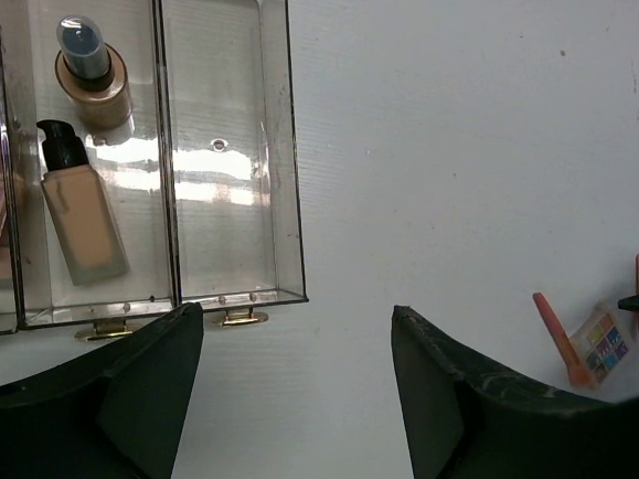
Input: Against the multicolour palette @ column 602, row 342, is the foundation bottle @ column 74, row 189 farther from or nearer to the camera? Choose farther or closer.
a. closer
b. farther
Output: a. closer
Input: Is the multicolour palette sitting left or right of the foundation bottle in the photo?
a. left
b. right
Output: b. right
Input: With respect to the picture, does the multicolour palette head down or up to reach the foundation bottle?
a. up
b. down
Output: a. up
